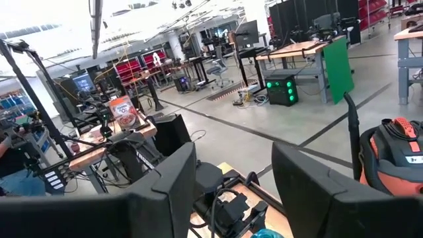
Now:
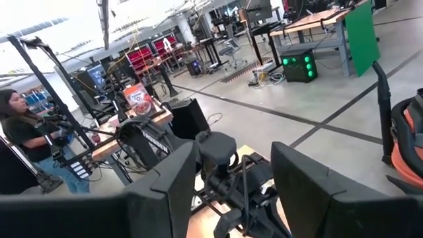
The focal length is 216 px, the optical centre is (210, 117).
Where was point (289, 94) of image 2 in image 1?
[271, 116]
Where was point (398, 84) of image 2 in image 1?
[368, 113]
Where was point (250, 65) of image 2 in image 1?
[236, 86]
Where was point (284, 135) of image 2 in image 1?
[264, 155]
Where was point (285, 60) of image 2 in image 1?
[268, 83]
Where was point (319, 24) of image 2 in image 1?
[301, 53]
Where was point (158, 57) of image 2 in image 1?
[147, 71]
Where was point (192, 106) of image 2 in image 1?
[177, 122]
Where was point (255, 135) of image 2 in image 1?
[236, 153]
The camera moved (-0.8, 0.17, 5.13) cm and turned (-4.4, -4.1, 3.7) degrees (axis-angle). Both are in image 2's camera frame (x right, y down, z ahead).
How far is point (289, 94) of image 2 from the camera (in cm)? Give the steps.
Same point in image 1: (271, 116)
Lens distortion: small
Without the rotation = (271, 116) rotated by (4.4, 4.1, -3.7) degrees = (288, 95)
Parallax in x = 288 - 289 = -1 px, too small to triangulate
Depth ≈ 325.3 cm
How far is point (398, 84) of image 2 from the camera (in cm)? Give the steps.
Same point in image 1: (368, 113)
Lens distortion: small
Without the rotation = (368, 113) rotated by (4.4, 4.1, -3.7) degrees = (393, 84)
Parallax in x = 393 - 398 = -5 px, too small to triangulate
Depth ≈ 238.0 cm
